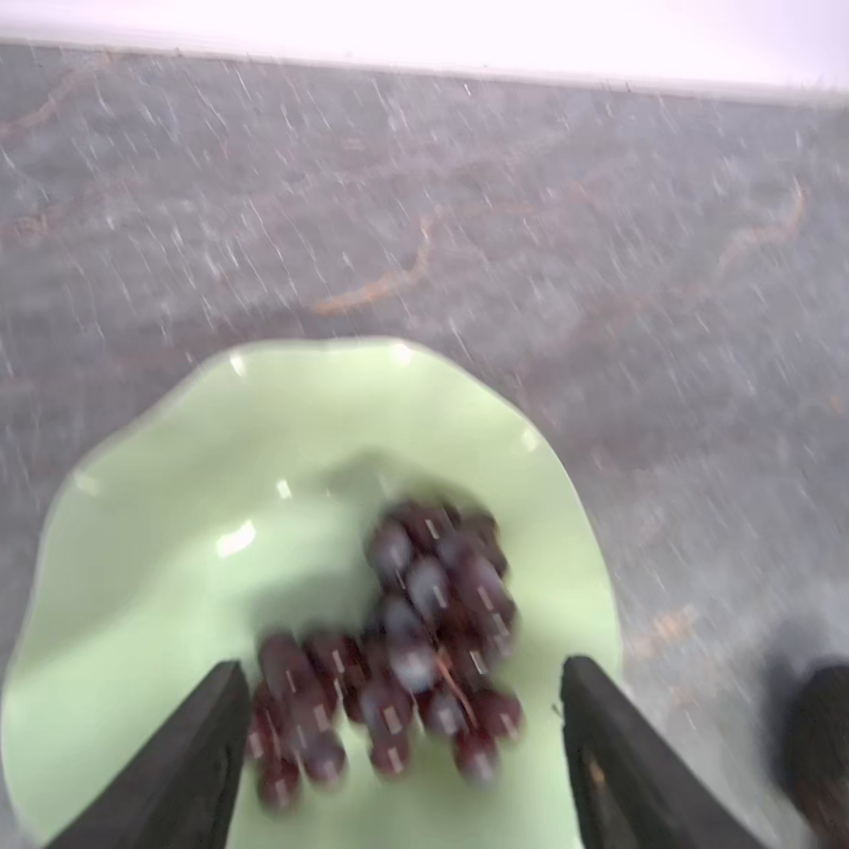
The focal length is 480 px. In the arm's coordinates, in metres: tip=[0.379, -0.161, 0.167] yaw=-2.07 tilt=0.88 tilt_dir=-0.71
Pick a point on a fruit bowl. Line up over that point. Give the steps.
Fruit bowl: pixel (211, 520)
Going straight down, the gripper lands at: (324, 660)
Offset right in the picture ≈ -0.052 m
Offset up in the picture ≈ 0.055 m
Picture right, in the arm's axes = (cos(yaw), sin(yaw)) = (cos(-2.07), sin(-2.07)) = (-0.479, -0.878)
Picture up, in the arm's axes = (-sin(yaw), cos(yaw)) = (0.878, -0.479)
Move = offset right * picture right + offset up * picture up = -0.052 * (-0.479, -0.878) + 0.055 * (0.878, -0.479) = (0.073, 0.019) m
Target = tip + move = (0.379, -0.161) + (0.073, 0.019) = (0.452, -0.142) m
Length of the move = sqrt(0.073^2 + 0.019^2) = 0.075 m
Lined up before the move (within 0.02 m)? 0.075 >= 0.02, so no
